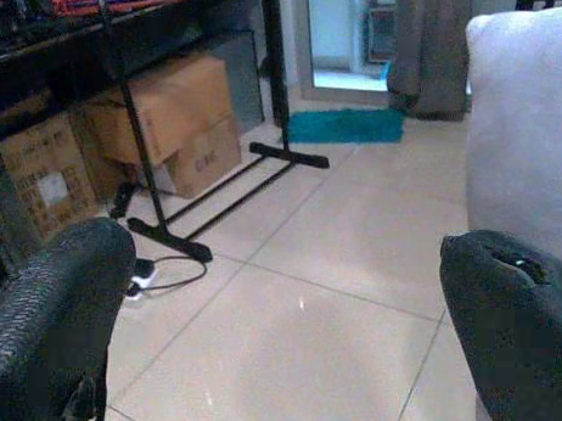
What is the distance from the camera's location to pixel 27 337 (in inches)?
2.41

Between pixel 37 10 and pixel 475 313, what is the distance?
149.5 centimetres

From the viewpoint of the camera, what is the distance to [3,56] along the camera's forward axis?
1033 mm

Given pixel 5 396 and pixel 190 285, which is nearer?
pixel 5 396

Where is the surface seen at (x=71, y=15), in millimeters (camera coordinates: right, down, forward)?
(-522, -488, 1206)

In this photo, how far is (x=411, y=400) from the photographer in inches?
39.29

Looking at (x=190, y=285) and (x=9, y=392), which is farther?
(x=190, y=285)

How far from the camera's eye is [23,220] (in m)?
1.172

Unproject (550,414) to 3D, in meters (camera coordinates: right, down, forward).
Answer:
(0.038, 0.029, 0.072)

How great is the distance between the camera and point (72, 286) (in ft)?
0.231

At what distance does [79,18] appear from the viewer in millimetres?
1221

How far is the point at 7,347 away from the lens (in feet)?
0.193

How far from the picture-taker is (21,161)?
141.2 cm

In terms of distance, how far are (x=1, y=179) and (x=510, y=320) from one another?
1.237m

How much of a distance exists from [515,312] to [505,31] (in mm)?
366

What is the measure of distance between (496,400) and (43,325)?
0.072m

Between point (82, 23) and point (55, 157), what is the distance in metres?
0.472

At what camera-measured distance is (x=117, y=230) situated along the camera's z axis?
0.312 ft

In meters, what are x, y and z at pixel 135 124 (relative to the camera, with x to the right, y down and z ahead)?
(-0.386, -0.229, 1.307)

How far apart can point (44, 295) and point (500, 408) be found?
0.242ft
